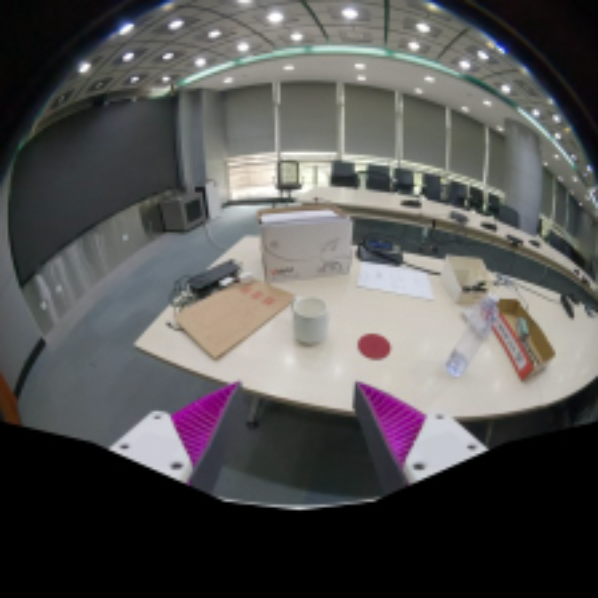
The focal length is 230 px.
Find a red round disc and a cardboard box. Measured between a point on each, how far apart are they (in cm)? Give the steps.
Red round disc: pixel (369, 345), depth ≈ 59.3 cm
Cardboard box: pixel (303, 241), depth ≈ 77.2 cm
Difference across the image ≈ 36.2 cm
Depth difference = 77.2 - 59.3 = 17.9 cm
Distance = √(difference across the image² + depth difference²) = √(36.2² + 17.9²) = 40.4 cm
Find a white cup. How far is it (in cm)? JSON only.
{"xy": [308, 321], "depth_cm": 55.0}
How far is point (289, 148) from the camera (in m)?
4.455
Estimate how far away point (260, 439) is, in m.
1.033
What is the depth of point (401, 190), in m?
4.359
